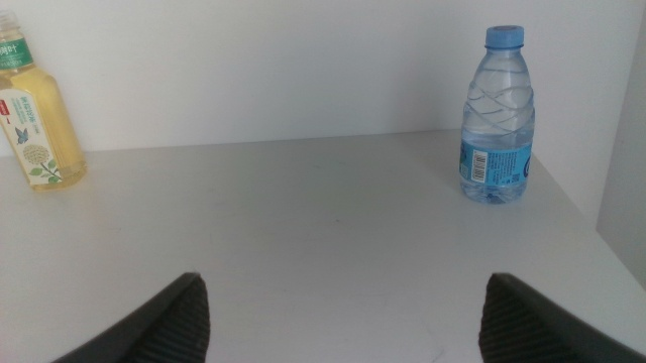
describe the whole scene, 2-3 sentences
A pale tabletop sits against a white wall, with a bottle of yellow liquid at the left edge and a clear bottle with a blue cap and label at the back right. The middle of the table is empty. Two dark gripper fingers poke in from the bottom of the frame.
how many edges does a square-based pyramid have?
8 edges
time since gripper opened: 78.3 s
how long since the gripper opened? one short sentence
The gripper opened 78.3 s ago.
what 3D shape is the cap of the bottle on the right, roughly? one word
Cylinder
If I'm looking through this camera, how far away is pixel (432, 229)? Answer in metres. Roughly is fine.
0.43 m
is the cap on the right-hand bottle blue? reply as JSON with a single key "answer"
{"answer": "yes"}
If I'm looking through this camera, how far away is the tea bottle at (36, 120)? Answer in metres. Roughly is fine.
0.54 m
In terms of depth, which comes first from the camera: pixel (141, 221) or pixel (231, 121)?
pixel (141, 221)
